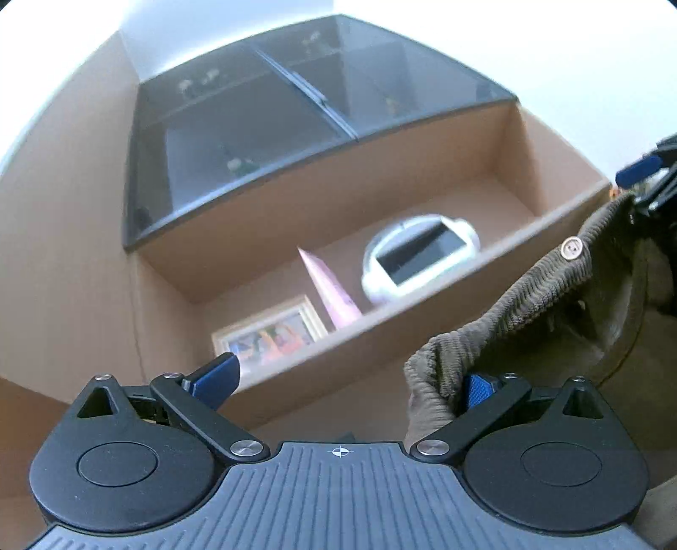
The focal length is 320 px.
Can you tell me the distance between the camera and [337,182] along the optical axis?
0.591m

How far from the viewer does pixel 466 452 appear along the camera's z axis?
61 mm

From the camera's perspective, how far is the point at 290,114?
0.633 metres

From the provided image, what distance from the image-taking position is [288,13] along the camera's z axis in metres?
1.063

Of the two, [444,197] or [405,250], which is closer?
[405,250]

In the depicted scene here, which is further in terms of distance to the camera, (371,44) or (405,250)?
(371,44)

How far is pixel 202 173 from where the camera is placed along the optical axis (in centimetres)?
55.6

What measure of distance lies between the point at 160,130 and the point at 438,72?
2.516 feet

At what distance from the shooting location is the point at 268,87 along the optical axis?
72.7 centimetres

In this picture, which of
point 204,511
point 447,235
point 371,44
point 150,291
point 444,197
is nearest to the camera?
point 204,511

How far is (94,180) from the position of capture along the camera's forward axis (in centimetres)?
41.2

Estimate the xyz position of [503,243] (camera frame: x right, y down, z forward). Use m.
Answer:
(0.246, -0.052, 0.435)

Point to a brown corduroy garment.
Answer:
(529, 301)

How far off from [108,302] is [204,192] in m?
0.268

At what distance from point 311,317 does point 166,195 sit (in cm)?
36.2

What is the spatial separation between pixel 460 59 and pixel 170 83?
0.983m

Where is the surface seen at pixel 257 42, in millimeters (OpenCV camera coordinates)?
(-329, -932, 973)

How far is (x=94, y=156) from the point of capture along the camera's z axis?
432 mm
